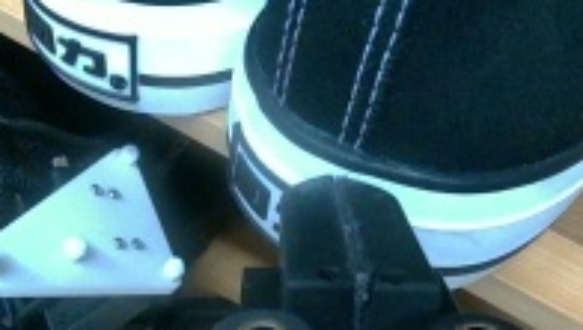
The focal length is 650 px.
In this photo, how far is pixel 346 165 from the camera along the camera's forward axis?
10.8 cm

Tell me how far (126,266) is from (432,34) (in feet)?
0.381

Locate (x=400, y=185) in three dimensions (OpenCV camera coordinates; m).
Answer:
(0.018, 0.003, 0.106)

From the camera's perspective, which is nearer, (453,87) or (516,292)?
(453,87)

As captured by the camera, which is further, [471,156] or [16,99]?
[16,99]

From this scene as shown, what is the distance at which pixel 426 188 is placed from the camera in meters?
0.105

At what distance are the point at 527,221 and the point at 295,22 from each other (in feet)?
0.189

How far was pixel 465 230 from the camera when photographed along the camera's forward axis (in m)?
0.107

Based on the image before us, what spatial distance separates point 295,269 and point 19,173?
0.524ft

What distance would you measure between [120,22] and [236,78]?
0.027 metres

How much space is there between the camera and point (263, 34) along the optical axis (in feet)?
0.386

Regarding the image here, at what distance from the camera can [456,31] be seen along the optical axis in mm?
111

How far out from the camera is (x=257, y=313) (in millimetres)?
76

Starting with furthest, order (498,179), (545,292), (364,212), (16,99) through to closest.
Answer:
(16,99) → (545,292) → (498,179) → (364,212)

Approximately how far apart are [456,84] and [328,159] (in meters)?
0.027

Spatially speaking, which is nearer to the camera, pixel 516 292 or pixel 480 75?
pixel 480 75

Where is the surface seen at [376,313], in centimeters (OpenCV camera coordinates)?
(1.0, 1.8, 7.9)

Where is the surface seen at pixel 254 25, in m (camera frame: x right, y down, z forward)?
(-0.008, -0.028, 0.134)

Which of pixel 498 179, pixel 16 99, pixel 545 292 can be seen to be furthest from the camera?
pixel 16 99

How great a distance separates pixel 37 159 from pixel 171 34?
0.372ft

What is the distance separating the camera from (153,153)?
0.233 m

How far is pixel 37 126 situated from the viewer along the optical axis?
22.8cm

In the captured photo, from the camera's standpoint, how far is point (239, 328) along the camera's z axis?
0.240 ft
